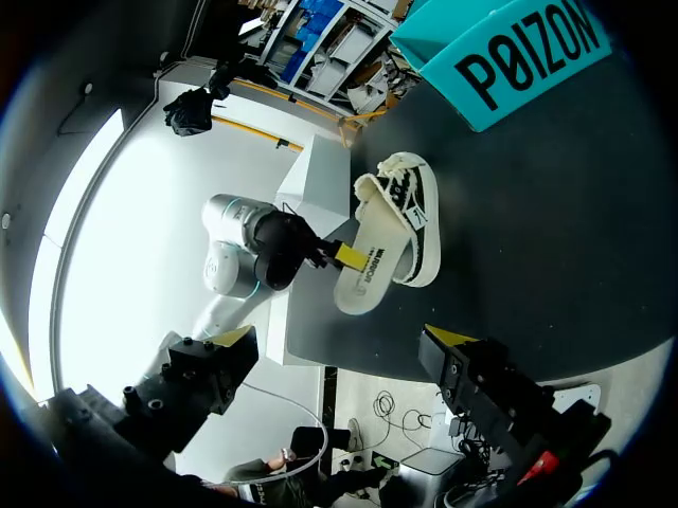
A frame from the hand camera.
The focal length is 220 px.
pixel 155,329 distance from lens (meters): 1.09
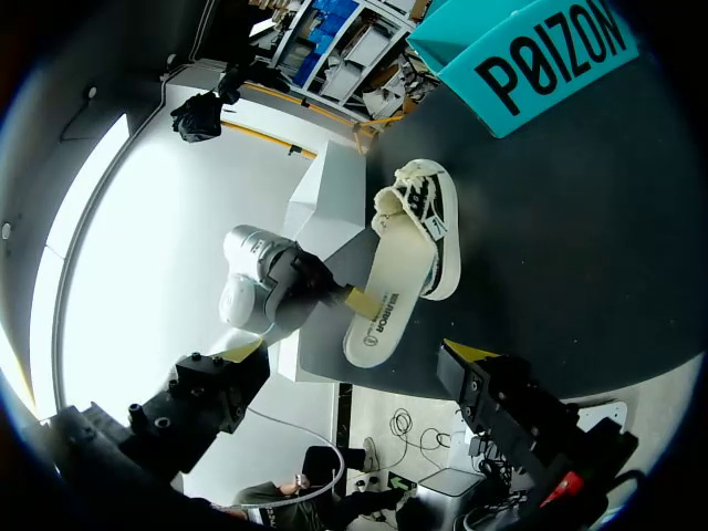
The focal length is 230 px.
pixel 257,435 distance from lens (meters): 1.25
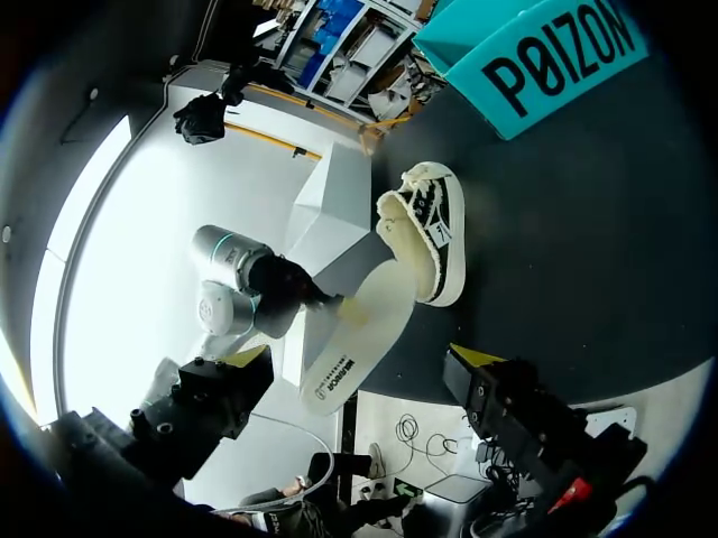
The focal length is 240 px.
pixel 403,223 distance from lens (meters): 0.37
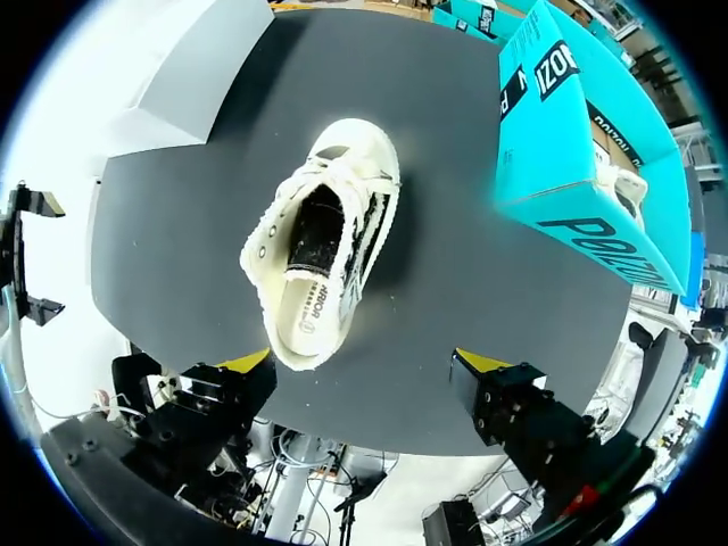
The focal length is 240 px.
pixel 532,114 distance from lens (meters): 0.15
